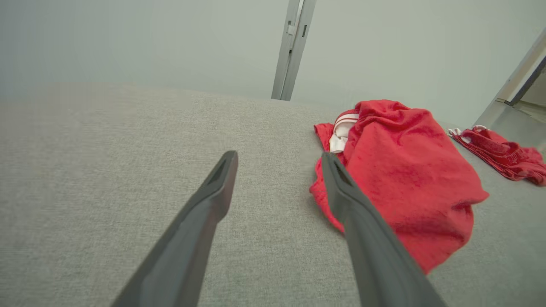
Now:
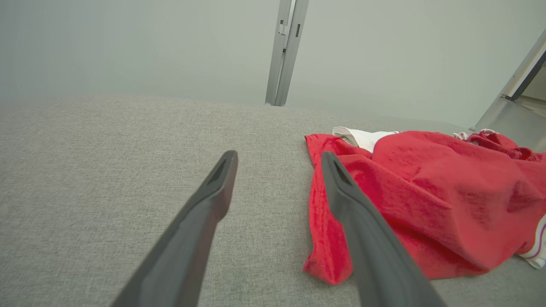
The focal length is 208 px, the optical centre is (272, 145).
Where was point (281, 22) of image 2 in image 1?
[289, 23]
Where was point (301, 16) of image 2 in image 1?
[308, 17]
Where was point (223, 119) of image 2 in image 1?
[238, 109]
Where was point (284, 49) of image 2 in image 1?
[290, 50]
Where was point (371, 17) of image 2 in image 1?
[373, 20]
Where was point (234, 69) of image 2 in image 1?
[243, 66]
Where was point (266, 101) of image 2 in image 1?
[272, 97]
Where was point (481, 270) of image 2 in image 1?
[465, 237]
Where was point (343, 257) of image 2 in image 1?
hidden
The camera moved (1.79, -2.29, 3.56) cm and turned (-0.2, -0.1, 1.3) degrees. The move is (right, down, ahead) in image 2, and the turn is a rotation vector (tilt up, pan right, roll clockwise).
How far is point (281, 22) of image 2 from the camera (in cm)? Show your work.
Match in image 1: (289, 23)
Lens distortion: small
Without the rotation = (289, 23) rotated by (0.2, 0.1, -1.3) degrees = (287, 22)
Shift in x = 287 - 281 = 6 px, too small to triangulate
Depth: about 60.1 cm
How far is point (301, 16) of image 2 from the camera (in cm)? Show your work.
Match in image 1: (308, 17)
Lens distortion: small
Without the rotation = (308, 17) rotated by (0.2, 0.1, -1.3) degrees = (306, 15)
Shift in x = 306 - 301 = 5 px, too small to triangulate
Depth: about 60.1 cm
